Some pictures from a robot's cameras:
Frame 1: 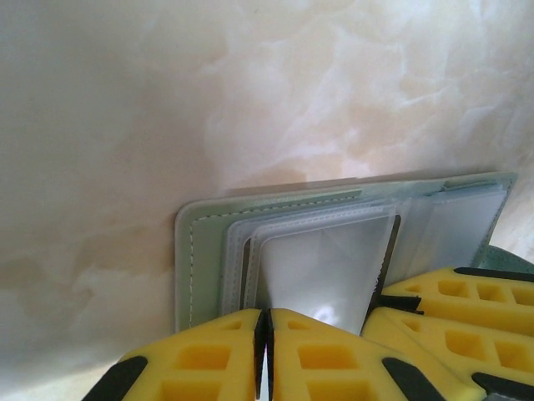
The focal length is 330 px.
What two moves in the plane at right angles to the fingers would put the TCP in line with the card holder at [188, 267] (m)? left: 0.019, then up: 0.021
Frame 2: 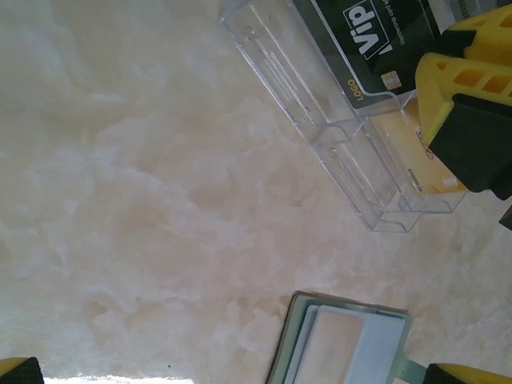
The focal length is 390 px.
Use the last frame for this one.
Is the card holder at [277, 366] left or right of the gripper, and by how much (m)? right: 0.033
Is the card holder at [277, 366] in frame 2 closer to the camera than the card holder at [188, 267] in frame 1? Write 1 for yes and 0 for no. 0
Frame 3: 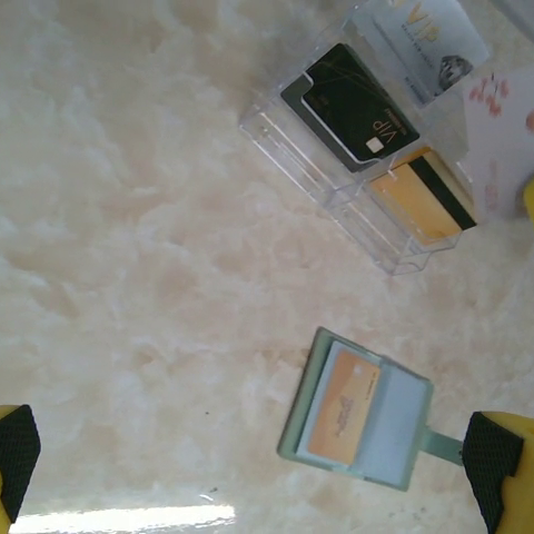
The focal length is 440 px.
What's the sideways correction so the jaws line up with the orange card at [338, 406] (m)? right: 0.073
